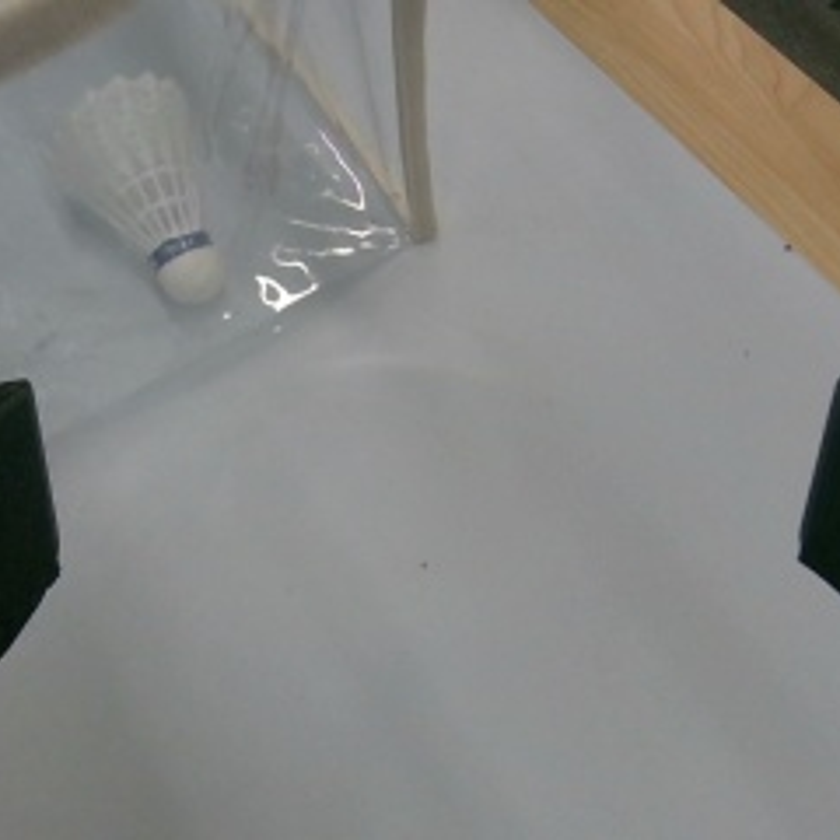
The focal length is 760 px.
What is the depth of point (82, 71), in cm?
35.1
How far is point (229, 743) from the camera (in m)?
0.248
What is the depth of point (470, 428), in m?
0.288
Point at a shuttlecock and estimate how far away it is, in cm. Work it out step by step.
Pixel: (145, 183)
Edges: (89, 207), (202, 181)
Size in pixels = sqrt((202 - 89)^2 + (207 - 181)^2) = 116 px
True size ≈ 4.9 cm
Depth = focal length * true size / size in pixels = 760 * 4.9 / 116 = 32.1 cm
